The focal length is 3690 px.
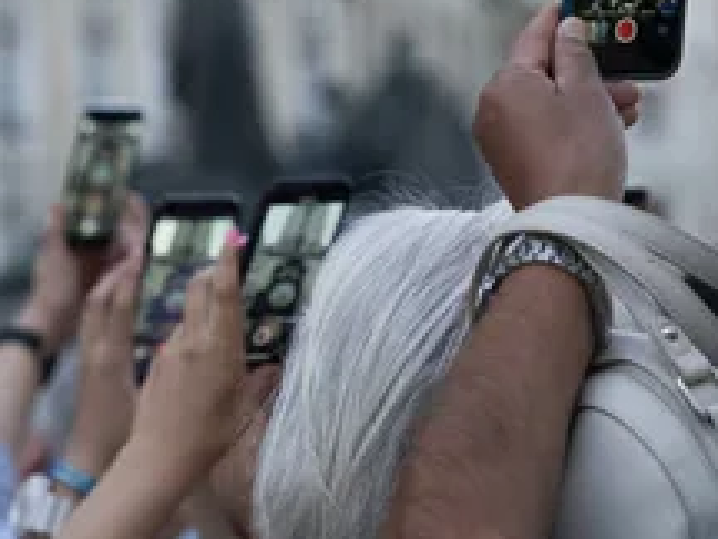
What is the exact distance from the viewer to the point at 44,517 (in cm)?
429

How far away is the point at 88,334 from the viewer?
4524 mm

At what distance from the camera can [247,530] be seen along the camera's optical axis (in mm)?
3844

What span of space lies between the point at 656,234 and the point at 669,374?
0.12 m

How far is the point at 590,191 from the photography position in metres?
2.85

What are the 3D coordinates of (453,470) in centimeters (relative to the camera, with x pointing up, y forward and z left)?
(-14, 264, -7)

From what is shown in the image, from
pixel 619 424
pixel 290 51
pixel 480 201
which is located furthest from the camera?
pixel 290 51

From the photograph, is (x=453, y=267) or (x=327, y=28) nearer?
(x=453, y=267)

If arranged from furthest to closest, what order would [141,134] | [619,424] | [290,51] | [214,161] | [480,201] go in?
[290,51]
[214,161]
[141,134]
[480,201]
[619,424]

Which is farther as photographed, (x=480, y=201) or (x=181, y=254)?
(x=181, y=254)

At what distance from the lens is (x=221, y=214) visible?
180 inches

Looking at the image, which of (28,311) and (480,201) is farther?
(28,311)

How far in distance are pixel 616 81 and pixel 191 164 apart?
36628 millimetres

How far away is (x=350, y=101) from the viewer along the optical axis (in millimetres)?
51276

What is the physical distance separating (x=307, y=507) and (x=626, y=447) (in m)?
0.35

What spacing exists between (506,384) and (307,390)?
1.04 ft

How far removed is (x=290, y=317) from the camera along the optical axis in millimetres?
3986

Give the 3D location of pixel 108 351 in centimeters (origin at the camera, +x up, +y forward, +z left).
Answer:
(-10, 447, 30)

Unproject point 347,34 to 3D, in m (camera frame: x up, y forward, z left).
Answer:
(4.60, 72.47, 0.23)

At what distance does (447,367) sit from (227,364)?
2.60ft

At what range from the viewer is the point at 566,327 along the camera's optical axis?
8.91ft

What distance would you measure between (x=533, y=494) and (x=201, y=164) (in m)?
37.1

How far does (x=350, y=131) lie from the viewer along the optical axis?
157ft
